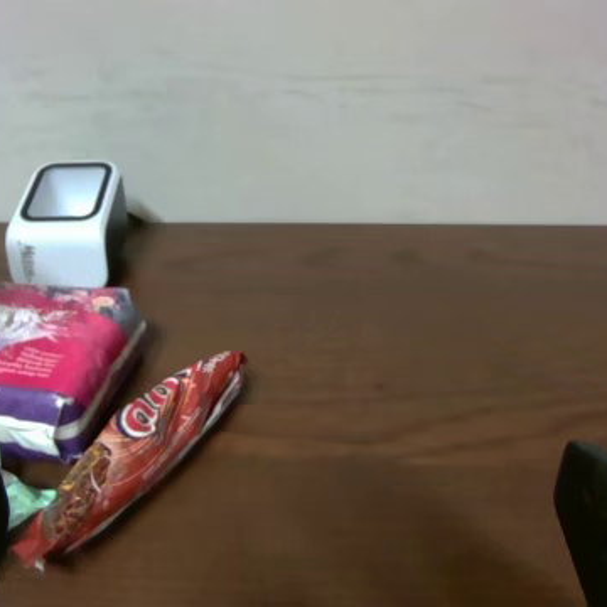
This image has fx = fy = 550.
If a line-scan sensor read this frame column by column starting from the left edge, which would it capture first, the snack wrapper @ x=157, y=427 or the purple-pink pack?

the purple-pink pack

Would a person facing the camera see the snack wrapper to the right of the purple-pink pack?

no

